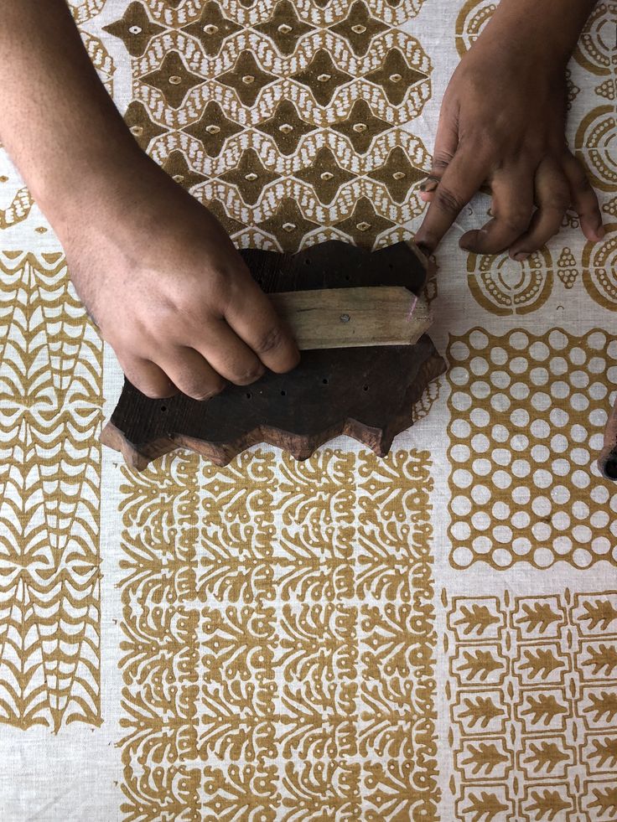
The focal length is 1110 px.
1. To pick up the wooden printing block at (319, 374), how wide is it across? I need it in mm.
approx. 236 mm
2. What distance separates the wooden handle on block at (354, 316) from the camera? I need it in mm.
approx. 766 mm
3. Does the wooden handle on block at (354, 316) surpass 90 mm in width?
no
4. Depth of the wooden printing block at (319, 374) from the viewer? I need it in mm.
approx. 776 mm
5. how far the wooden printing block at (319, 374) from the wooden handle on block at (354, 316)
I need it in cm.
approx. 4.7 cm
